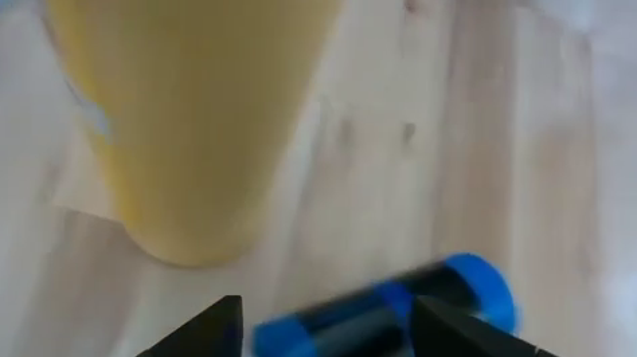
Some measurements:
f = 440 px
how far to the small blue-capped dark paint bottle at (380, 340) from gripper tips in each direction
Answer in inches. Right: 0.6 inches, down: 0.4 inches, forward: 0.2 inches.
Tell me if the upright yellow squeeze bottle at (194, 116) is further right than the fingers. No.
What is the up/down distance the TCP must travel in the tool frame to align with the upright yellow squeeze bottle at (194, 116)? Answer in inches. Up: 2.0 inches.
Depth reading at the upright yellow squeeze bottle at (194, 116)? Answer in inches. Approx. 3.1 inches.
